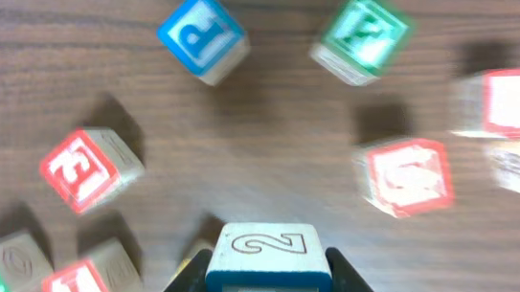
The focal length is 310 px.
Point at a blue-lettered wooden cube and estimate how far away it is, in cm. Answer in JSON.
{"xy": [269, 276], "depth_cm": 7.2}
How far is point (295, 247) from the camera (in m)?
0.08
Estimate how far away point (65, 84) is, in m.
0.18
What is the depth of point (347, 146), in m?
0.18
